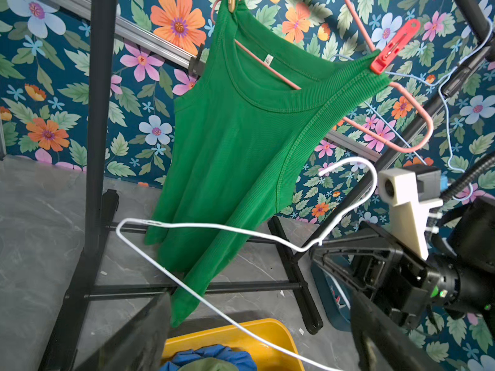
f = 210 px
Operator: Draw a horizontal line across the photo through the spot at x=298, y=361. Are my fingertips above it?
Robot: Yes.
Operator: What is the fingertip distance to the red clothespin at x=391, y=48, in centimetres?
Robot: 23.8 centimetres, roughly.
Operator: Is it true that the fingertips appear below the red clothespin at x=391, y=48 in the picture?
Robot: Yes.
